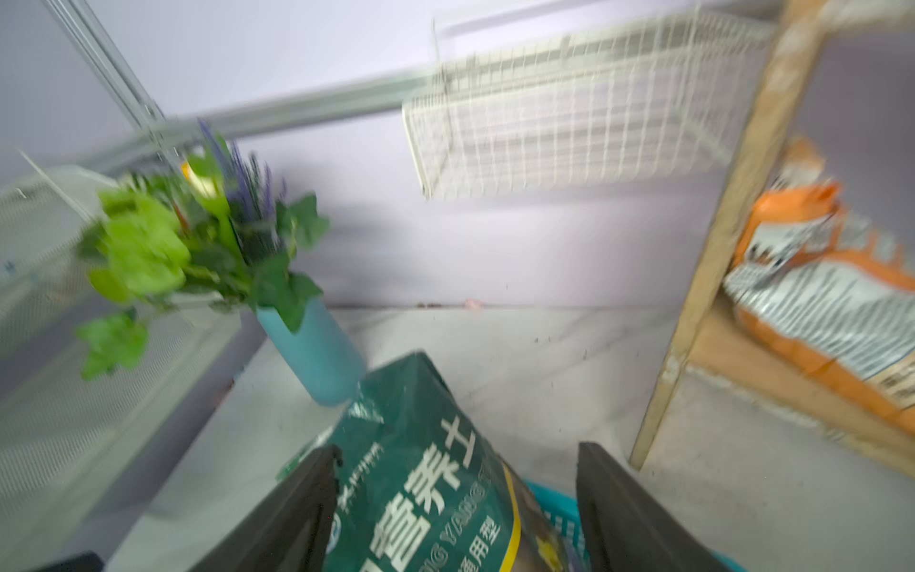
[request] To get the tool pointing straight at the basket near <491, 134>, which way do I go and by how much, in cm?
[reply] Move 4.7cm right and 6.0cm up.
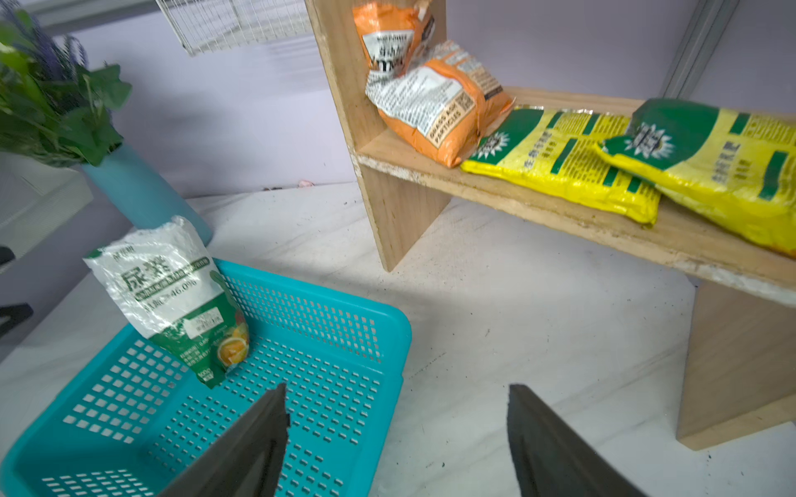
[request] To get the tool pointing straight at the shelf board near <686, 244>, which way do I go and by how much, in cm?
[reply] Move 17.9cm right and 1.1cm up.
